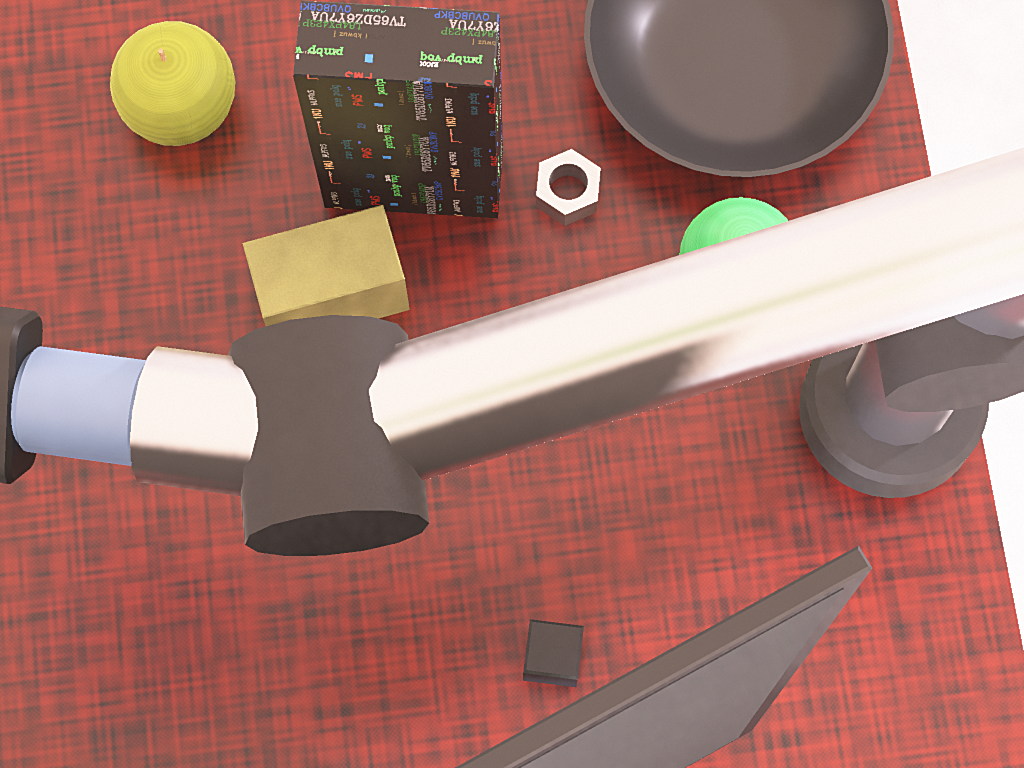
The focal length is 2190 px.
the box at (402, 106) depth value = 40.4 inches.
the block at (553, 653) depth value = 41.9 inches.
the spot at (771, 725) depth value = 42.6 inches.
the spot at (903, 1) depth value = 83.5 inches.
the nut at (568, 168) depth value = 45.5 inches.
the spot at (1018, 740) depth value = 42.4 inches.
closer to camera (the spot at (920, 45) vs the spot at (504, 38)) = The spot at (504, 38).
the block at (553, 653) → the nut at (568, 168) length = 10.3 inches.
